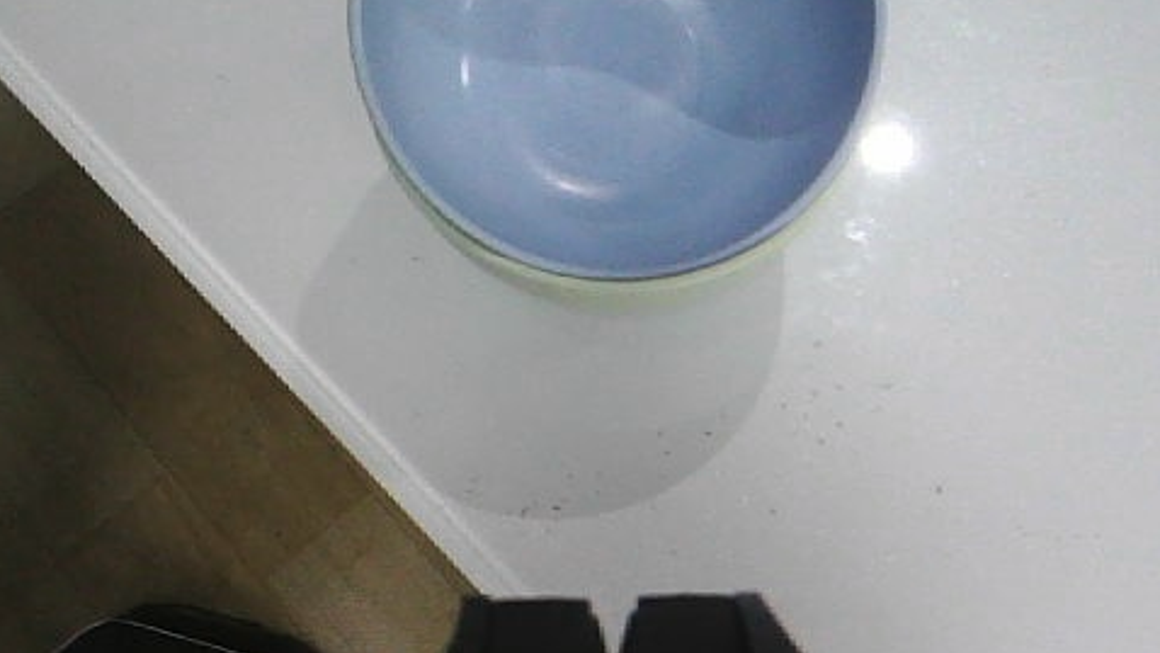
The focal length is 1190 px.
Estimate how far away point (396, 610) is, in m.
1.040
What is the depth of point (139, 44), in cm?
38.7
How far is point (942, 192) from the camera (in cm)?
37.0
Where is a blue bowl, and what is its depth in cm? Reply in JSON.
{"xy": [612, 6], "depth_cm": 35.7}
